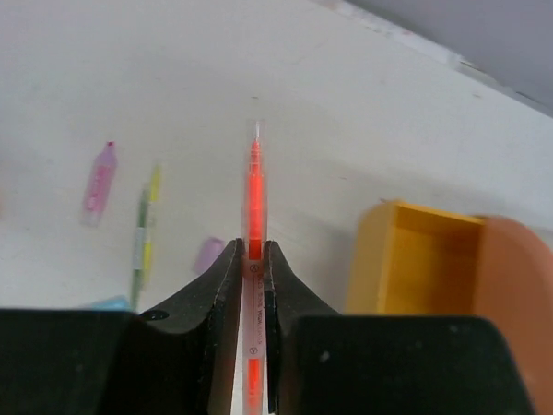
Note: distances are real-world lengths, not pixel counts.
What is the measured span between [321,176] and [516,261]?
0.819 ft

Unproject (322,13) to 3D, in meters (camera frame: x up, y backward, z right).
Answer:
(0.266, -0.495, 0.063)

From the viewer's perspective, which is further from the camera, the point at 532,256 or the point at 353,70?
the point at 353,70

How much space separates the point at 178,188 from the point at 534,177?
468mm

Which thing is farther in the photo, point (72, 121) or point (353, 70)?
point (353, 70)

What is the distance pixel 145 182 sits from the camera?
0.429 m

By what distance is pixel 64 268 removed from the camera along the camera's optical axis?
1.321 feet

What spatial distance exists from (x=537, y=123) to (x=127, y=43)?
22.16 inches

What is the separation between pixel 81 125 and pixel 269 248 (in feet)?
1.298

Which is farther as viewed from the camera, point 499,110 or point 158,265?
point 499,110

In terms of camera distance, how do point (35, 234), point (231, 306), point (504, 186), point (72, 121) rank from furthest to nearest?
point (504, 186), point (72, 121), point (35, 234), point (231, 306)

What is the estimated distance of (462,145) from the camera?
1.586ft

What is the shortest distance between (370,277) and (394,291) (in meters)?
0.067

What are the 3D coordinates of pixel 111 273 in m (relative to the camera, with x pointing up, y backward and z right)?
(-0.076, -0.407, -0.189)

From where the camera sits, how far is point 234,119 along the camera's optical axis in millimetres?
454

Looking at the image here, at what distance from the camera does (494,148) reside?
1.601 ft

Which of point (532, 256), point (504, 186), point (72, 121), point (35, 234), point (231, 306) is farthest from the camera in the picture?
point (504, 186)

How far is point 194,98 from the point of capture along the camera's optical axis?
0.453 meters

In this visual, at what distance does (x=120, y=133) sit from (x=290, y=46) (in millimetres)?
248

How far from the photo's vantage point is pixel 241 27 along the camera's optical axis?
1.567 ft

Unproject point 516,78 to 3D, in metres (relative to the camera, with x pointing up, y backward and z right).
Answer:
(0.184, -0.519, 0.344)

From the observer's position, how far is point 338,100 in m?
0.475

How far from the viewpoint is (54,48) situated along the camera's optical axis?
1.458 ft
